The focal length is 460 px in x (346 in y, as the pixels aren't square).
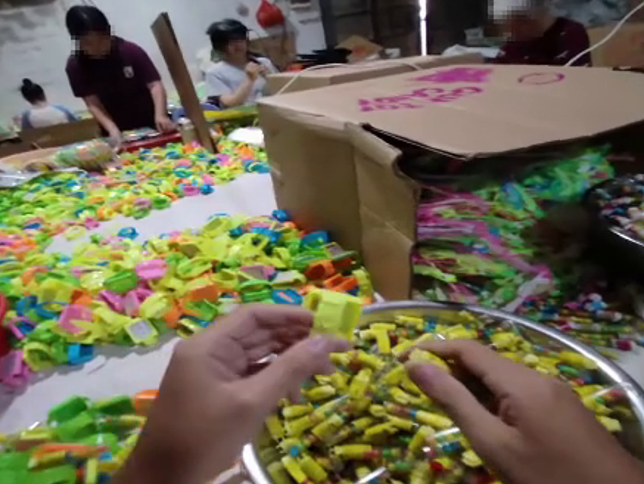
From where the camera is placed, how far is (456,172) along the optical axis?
75.4 centimetres

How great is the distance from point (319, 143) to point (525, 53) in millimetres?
1699

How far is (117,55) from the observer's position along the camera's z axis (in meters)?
2.038

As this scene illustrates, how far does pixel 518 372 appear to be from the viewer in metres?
0.261

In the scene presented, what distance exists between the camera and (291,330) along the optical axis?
0.931 feet

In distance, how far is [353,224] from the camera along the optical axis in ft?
2.433

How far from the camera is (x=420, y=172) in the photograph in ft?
2.391

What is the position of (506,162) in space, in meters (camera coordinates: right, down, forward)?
(0.297, -0.172, 0.795)

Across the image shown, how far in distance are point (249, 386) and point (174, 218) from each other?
1080 millimetres

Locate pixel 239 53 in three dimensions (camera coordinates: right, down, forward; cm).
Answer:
(-47.2, -139.1, 253.2)

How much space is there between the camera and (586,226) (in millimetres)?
709

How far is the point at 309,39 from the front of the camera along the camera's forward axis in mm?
5226

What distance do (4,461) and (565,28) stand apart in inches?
89.93

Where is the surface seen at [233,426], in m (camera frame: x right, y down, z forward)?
(-0.045, 0.122, 0.226)

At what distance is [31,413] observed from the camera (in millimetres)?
567
